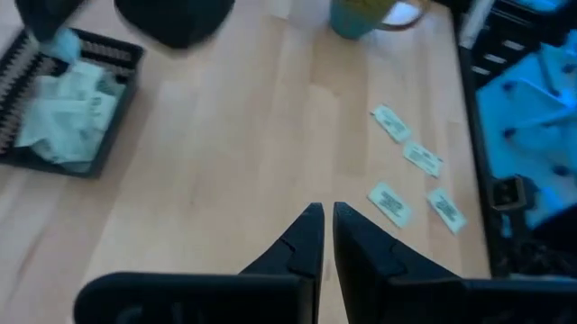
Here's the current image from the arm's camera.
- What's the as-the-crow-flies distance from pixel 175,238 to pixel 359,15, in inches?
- 15.4 in.
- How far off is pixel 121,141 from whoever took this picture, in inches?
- 12.6 in.
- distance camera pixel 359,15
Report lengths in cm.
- 42.8 cm.
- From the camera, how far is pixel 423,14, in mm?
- 564 mm.
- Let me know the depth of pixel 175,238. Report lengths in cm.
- 29.8 cm.
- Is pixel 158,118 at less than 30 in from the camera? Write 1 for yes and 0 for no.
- 1
